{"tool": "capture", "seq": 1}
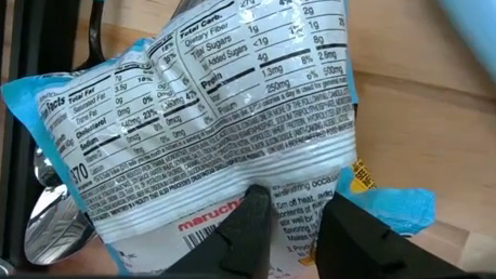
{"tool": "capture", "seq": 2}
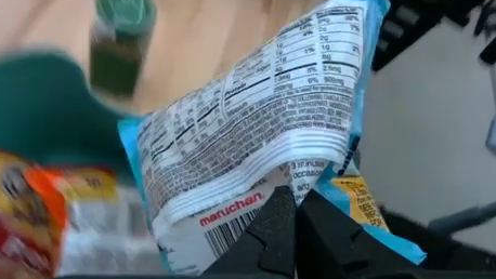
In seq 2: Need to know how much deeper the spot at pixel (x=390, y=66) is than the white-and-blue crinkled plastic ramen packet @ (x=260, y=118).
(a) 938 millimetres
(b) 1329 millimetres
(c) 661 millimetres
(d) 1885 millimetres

(d)

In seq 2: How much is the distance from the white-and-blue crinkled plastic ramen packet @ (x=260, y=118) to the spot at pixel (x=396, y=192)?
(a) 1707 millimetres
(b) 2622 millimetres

(a)

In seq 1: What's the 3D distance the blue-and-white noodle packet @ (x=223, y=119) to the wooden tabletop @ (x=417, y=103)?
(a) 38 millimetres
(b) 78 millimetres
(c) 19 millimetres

(b)

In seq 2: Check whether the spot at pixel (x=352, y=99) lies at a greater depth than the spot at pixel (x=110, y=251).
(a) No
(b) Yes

(a)

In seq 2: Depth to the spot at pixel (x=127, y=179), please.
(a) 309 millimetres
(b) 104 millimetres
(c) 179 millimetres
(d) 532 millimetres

(a)

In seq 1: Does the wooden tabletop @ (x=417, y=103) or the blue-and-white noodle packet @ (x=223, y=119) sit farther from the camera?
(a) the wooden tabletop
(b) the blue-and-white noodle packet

(a)

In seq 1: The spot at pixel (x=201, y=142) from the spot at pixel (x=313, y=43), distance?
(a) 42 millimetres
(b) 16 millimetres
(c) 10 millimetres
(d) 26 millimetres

(a)

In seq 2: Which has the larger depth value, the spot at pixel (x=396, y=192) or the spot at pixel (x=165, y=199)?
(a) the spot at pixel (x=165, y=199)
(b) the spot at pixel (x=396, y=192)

(b)

